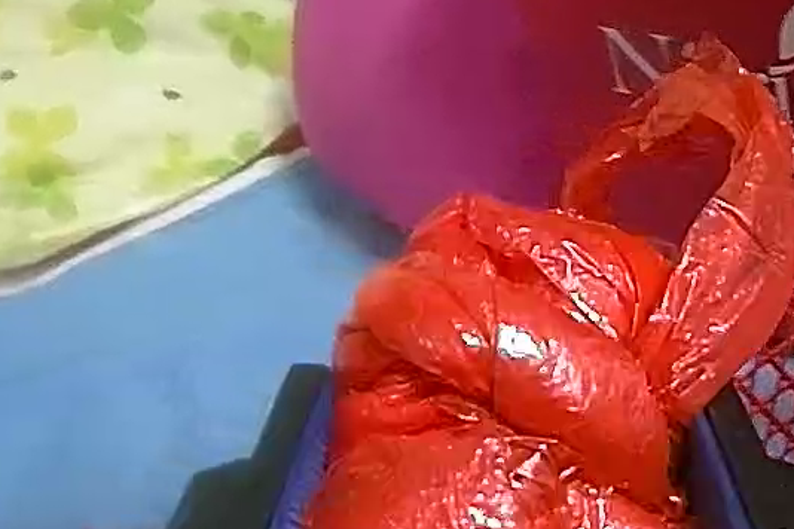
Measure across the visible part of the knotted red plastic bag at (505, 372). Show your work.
True size ~ 4.7 cm
Opposite edges: (343, 326), (689, 426)
Size in the image = sqrt((689 - 343)**2 + (426 - 326)**2) = 360 px
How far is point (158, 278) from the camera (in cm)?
71.0
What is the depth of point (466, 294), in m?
0.113
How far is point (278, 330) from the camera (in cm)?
60.5
